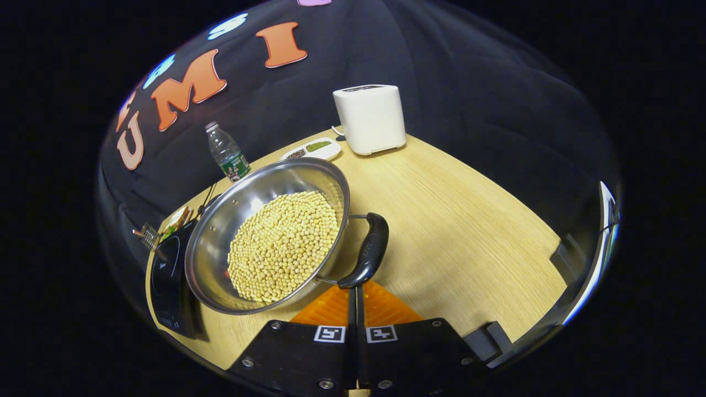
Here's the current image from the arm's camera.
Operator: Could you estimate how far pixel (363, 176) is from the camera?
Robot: 0.334 meters
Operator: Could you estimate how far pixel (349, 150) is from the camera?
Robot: 0.427 meters
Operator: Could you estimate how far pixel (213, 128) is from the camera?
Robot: 0.253 meters
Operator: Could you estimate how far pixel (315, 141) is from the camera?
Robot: 0.492 meters
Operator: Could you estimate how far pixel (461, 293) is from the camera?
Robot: 0.141 meters
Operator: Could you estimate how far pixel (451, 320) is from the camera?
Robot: 0.121 meters
